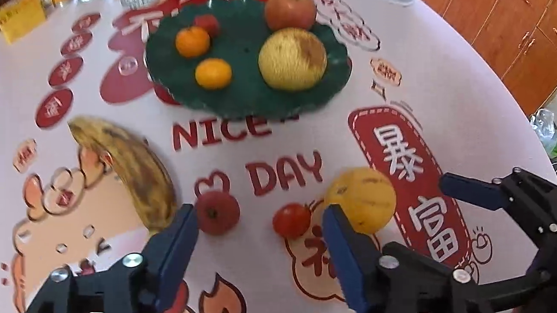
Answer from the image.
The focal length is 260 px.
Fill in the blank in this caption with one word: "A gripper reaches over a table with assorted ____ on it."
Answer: Fruit
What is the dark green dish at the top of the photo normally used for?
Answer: It is normally used for holding or serving food.
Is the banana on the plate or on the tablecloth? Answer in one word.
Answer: Tablecloth
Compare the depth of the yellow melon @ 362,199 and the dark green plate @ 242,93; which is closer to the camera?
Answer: The yellow melon.
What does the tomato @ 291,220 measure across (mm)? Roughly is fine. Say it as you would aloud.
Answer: Twenty-eight millimetres.
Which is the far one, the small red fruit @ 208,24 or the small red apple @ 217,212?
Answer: The small red fruit.
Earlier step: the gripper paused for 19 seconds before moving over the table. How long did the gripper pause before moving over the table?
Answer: It paused for 19 seconds.
